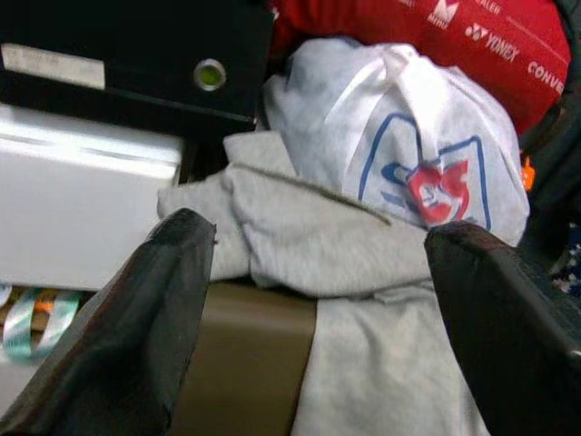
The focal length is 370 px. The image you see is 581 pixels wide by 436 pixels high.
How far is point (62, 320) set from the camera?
474 millimetres

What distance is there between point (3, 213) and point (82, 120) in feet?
0.38

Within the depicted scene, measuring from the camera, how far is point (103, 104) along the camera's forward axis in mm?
319

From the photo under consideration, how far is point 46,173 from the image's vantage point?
328mm

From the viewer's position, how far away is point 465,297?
82mm

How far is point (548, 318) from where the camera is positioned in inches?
2.34

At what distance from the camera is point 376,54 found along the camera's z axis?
1.341 ft

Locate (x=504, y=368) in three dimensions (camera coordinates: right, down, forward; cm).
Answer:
(4.0, 2.9, 6.8)

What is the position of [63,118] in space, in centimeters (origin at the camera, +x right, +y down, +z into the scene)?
(-20.3, -8.6, 32.7)

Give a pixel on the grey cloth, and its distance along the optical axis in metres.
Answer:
(336, 235), 0.289 metres

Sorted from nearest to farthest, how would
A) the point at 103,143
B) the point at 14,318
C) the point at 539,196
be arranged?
the point at 103,143, the point at 14,318, the point at 539,196

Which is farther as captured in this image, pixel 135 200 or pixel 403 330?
pixel 135 200

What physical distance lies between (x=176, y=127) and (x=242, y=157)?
76mm

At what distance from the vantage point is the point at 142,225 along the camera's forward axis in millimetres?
376

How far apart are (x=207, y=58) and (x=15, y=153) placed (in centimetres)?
18.3

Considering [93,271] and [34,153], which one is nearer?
[34,153]

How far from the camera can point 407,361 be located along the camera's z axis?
0.26 m

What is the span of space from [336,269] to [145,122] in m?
0.22
